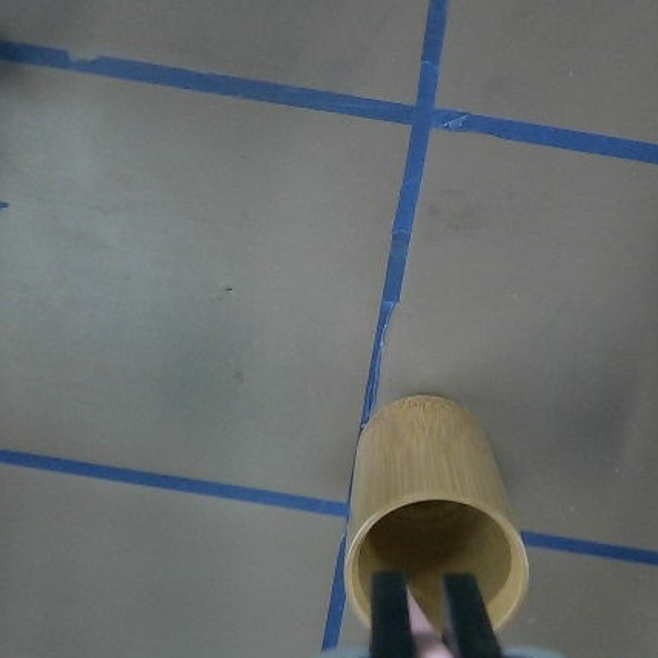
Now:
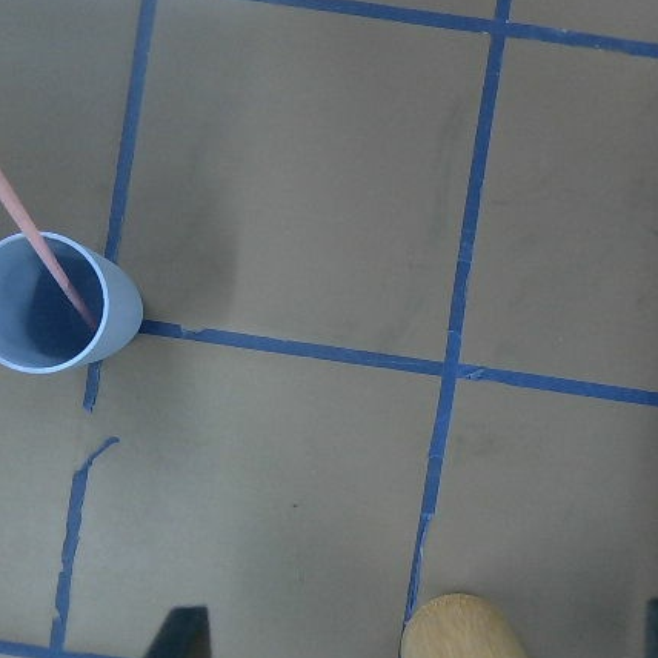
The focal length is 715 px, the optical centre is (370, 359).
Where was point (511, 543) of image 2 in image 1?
[490, 338]
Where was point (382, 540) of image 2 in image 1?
[334, 332]
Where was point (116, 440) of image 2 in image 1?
[4, 205]
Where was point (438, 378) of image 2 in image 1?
[407, 128]
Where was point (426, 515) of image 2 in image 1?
[389, 304]
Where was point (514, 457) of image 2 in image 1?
[500, 233]
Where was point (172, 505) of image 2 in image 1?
[81, 285]
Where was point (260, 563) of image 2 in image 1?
[191, 356]
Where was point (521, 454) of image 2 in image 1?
[510, 229]
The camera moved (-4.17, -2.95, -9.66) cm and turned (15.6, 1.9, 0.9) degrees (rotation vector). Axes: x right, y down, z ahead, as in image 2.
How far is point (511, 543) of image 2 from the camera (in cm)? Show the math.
In image 1: (490, 338)
Lens distortion: small
Corrected for the turn = (490, 338) rotated by (-15.6, -1.9, -0.9) degrees = (470, 534)
Shift in x = 470 - 511 = -41 px
Pixels from centre = 470 - 370 = 100 px
Depth = (focal length * move right - pixels from centre * move ahead) / shift = (715 * (-4.17) - 100 * (-9.66)) / (-41) = (-2981.55 - (-966)) / (-41) = -2015.55 / (-41) = 49.2 cm
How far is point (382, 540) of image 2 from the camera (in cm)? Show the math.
In image 1: (334, 332)
Lens distortion: small
Corrected for the turn = (334, 332) rotated by (-15.6, -1.9, -0.9) degrees = (310, 531)
Shift in x = 310 - 382 = -72 px
Pixels from centre = 310 - 370 = -60 px
Depth = (focal length * move right - pixels from centre * move ahead) / shift = (715 * (-4.17) - (-60) * (-9.66)) / (-72) = (-2981.55 - 579.6) / (-72) = -3561.15 / (-72) = 49.5 cm
